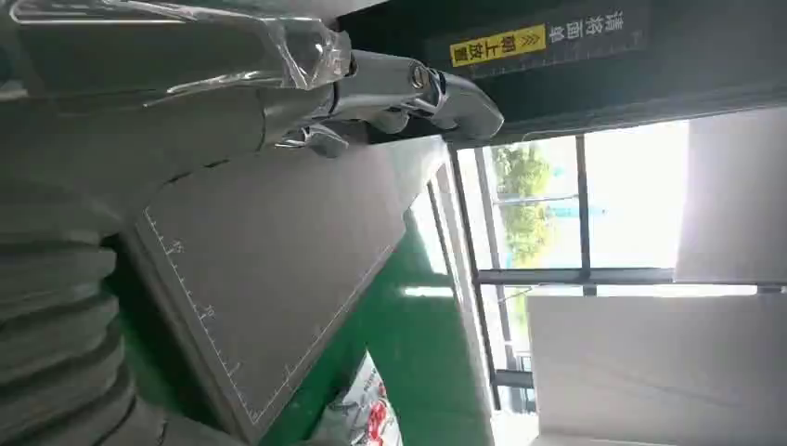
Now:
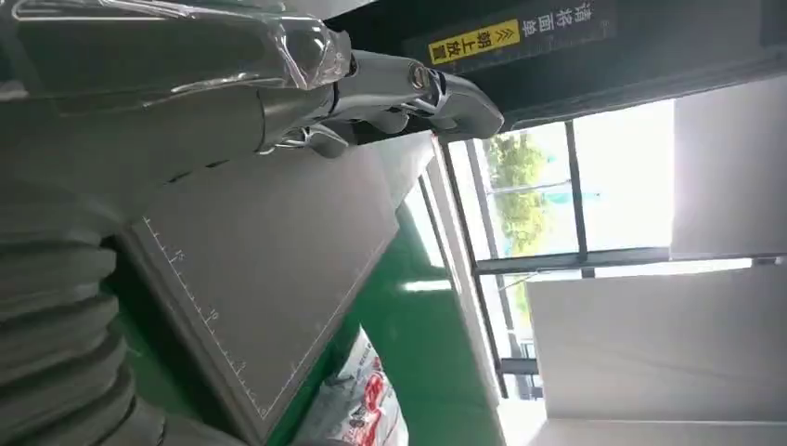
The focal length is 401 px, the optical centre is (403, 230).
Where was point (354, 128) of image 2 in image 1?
[366, 130]
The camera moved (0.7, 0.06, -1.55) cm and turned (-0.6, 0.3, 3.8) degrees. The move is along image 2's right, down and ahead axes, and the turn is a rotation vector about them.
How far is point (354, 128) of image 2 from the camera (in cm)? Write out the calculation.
Match in image 1: (366, 130)
Lens distortion: small
Corrected for the turn = (366, 130) rotated by (0.6, -0.3, -3.8) degrees = (357, 128)
Shift in x = 357 - 354 = 3 px, too small to triangulate
Estimated depth ~ 55.6 cm
